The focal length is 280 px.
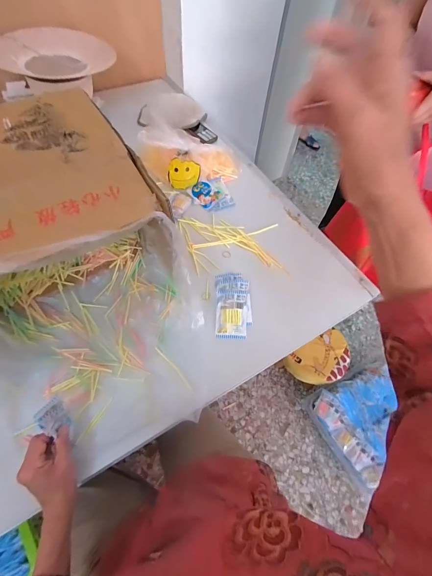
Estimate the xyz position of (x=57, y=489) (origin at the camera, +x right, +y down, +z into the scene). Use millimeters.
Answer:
(-229, 292, 409)

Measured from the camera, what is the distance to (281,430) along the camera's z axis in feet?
3.637

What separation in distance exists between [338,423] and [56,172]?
108.3 centimetres

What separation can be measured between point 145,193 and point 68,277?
30.4 centimetres

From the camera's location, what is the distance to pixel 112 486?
57.3 centimetres

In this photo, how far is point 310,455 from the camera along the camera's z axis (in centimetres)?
106.4

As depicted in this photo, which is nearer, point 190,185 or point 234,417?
point 190,185

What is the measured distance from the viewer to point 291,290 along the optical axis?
70.4 cm

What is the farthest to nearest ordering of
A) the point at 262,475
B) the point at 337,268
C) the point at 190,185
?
1. the point at 190,185
2. the point at 337,268
3. the point at 262,475

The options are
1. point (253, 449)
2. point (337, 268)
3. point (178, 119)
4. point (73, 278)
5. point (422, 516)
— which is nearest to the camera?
point (422, 516)

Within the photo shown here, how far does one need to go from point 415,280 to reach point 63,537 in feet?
1.765

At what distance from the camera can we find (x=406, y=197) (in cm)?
22.0

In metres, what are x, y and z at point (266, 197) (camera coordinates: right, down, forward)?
(0.143, -0.257, 0.805)

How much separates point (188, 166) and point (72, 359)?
547 mm

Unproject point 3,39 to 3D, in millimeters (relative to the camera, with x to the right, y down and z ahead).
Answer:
(-547, -641, 729)

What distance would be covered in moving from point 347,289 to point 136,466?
3.017 feet

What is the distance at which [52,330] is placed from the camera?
57.9 cm

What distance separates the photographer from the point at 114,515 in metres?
0.545

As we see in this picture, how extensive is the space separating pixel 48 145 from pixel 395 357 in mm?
570

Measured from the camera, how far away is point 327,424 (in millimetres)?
1008

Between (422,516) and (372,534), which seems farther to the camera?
(372,534)

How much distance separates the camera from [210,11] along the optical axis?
3.050 feet

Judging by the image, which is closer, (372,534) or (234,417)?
(372,534)
